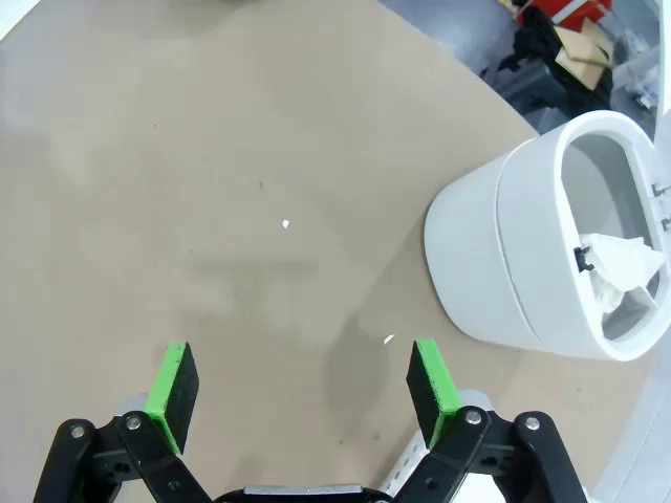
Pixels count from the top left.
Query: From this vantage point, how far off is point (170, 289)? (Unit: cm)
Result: 22.8 cm.
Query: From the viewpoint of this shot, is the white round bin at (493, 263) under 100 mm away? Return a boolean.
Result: False
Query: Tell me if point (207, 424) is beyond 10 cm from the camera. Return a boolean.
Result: True
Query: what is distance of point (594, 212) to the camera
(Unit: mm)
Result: 223 mm.
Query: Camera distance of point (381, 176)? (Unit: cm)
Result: 26.9 cm.
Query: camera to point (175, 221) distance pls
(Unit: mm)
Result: 233 mm.
